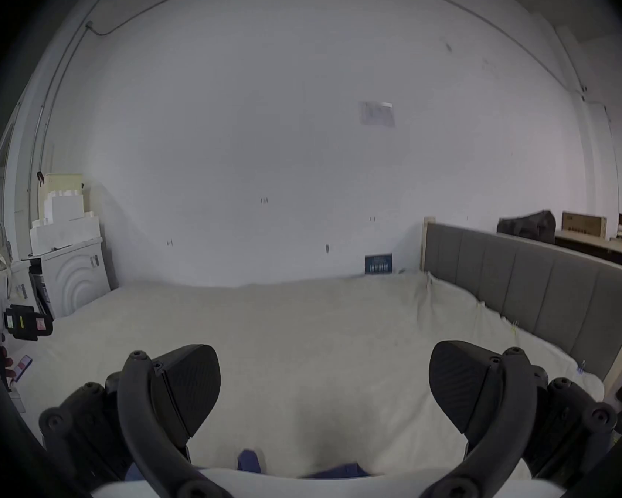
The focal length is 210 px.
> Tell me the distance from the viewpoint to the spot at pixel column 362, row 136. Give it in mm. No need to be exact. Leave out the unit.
1069
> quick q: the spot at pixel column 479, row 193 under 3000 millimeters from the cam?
Yes.
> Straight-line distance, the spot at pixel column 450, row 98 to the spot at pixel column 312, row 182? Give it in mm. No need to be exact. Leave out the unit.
1206
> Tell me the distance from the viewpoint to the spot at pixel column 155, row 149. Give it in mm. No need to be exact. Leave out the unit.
1013
